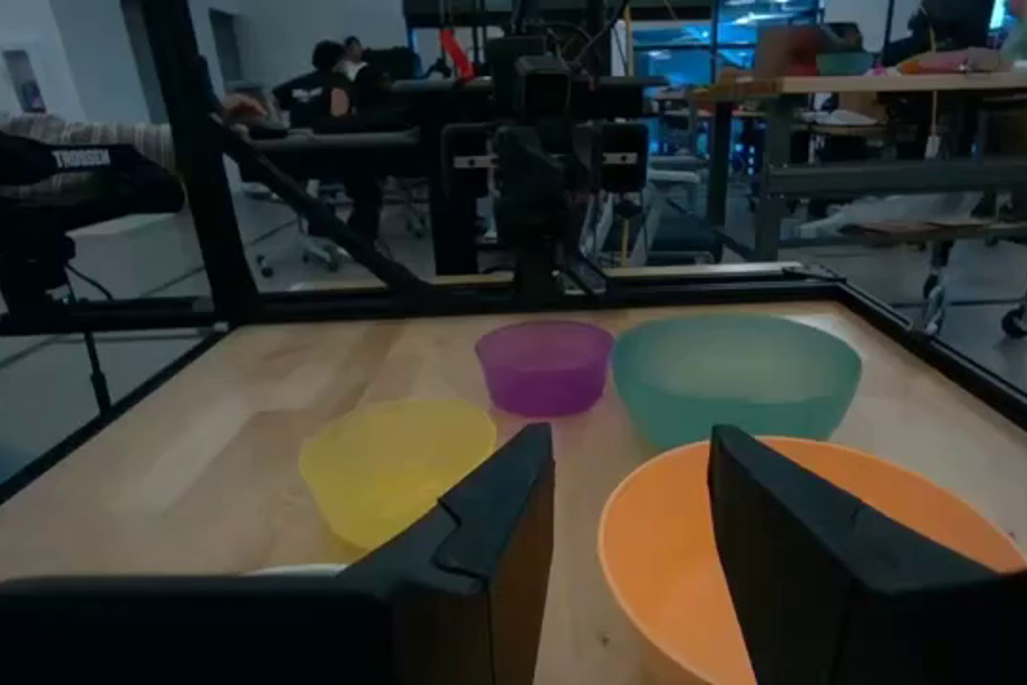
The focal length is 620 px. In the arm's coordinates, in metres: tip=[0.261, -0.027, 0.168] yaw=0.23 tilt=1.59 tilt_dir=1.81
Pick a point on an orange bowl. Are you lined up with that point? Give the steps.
Orange bowl: pixel (676, 547)
Going straight down, the gripper lands: below the image
Gap right in the image: about 0.046 m
Gap up in the image: about 0.172 m
Image right, in the arm's axes = (cos(yaw), sin(yaw)) = (cos(0.23), sin(0.23)) = (0.974, 0.228)
Image up, in the arm's axes = (-sin(yaw), cos(yaw)) = (-0.228, 0.974)
Move = gap right * image right + gap up * image up = 0.046 * (0.974, 0.228) + 0.172 * (-0.228, 0.974) = (0.006, 0.178) m
Target = tip + move = (0.261, -0.027) + (0.006, 0.178) = (0.267, 0.151) m
Length of the move = sqrt(0.006^2 + 0.178^2) = 0.178 m
Lined up (within 0.02 m)? 0.178 >= 0.02, so no
